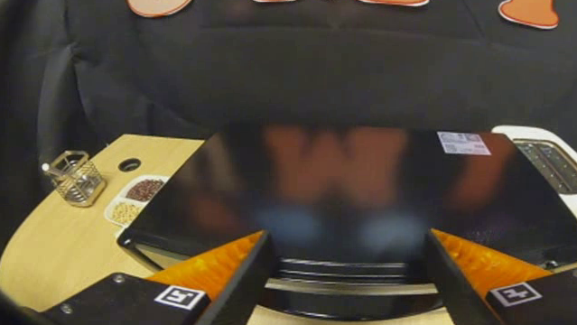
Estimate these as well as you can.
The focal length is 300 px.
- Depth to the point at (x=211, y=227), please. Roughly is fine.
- About 204 mm.
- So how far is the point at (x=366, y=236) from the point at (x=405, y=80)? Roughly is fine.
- About 505 mm.
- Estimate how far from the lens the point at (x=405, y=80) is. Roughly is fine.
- About 572 mm.
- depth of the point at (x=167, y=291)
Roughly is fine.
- About 86 mm.
